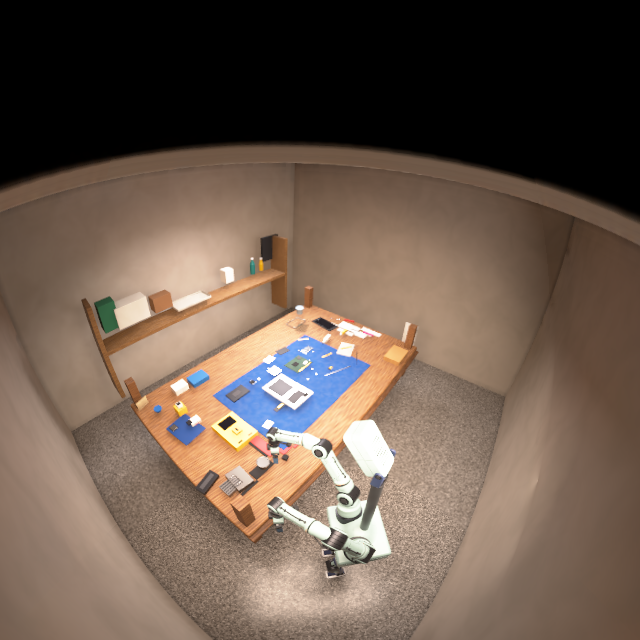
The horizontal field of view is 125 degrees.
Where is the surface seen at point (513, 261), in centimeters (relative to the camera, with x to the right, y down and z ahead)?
(226.0, -68.3, 285.9)

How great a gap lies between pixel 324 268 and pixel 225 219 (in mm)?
1767

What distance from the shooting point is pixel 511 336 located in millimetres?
3186

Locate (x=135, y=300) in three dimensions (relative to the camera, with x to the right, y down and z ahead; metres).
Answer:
(-1.769, -0.187, 2.422)

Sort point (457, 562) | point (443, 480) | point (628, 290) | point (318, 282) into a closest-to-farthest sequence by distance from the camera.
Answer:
point (628, 290), point (457, 562), point (443, 480), point (318, 282)

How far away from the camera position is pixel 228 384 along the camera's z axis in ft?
8.340

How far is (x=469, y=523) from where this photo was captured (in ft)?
6.608

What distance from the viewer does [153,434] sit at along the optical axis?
1.947 meters

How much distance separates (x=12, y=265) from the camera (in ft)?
5.149

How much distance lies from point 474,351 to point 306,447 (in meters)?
3.085

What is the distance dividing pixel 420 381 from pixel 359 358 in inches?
52.56

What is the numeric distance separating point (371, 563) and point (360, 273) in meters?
3.644

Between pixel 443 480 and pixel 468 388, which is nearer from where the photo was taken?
pixel 443 480

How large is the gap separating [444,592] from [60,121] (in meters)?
2.679

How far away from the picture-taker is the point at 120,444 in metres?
2.518

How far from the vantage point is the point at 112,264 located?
2509 mm

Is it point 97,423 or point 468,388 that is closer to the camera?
point 97,423

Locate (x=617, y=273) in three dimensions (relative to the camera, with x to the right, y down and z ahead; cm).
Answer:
(170.6, -26.7, 104.1)

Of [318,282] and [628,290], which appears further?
[318,282]

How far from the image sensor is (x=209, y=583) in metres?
1.509

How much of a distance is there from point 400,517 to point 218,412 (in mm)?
1863

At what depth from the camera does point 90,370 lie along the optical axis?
259.5cm

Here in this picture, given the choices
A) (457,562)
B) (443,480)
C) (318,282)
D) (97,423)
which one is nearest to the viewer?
(457,562)
